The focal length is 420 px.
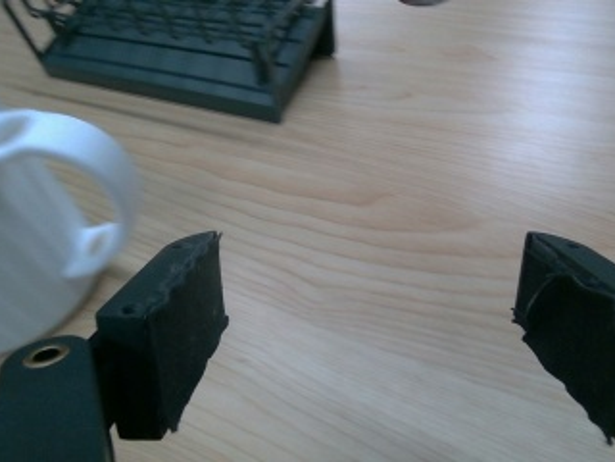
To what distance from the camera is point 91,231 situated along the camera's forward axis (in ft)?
0.650

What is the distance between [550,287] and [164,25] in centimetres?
34.5

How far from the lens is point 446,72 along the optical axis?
0.968ft

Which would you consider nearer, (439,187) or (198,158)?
(439,187)

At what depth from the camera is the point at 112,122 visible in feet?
1.019

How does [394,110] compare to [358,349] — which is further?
[394,110]

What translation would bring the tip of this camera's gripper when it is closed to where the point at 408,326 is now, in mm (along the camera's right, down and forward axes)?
(26, 34, 64)

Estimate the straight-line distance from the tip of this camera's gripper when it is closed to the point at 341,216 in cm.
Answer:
11.0

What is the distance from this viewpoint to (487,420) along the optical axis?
0.147 m

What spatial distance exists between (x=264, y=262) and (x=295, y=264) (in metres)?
0.016

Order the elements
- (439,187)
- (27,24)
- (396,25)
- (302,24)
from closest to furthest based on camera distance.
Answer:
(439,187), (302,24), (396,25), (27,24)

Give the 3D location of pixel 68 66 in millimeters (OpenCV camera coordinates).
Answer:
(-189, -130, 342)

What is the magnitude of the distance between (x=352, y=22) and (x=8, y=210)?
1.012 ft

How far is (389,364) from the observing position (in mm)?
166

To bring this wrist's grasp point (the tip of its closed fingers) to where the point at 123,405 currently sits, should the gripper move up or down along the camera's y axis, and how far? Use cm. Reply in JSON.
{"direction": "down", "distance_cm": 2.2}

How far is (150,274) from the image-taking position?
0.079 m

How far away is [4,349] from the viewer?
18.8 centimetres

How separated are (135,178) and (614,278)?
162 mm

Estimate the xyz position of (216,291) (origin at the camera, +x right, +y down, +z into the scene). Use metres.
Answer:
(-0.020, 0.013, 0.094)

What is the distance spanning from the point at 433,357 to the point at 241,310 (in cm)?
8.6

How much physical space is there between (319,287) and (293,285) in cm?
1.3

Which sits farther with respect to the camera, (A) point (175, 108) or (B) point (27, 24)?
(B) point (27, 24)

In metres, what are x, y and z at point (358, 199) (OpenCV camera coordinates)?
(0.028, -0.017, 0.226)

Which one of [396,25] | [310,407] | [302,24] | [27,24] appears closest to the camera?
[310,407]

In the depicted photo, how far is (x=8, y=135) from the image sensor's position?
14.7cm

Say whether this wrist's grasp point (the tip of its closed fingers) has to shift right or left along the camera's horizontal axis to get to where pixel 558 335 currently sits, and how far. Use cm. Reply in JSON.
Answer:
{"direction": "right", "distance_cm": 3.2}

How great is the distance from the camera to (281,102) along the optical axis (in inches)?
10.95
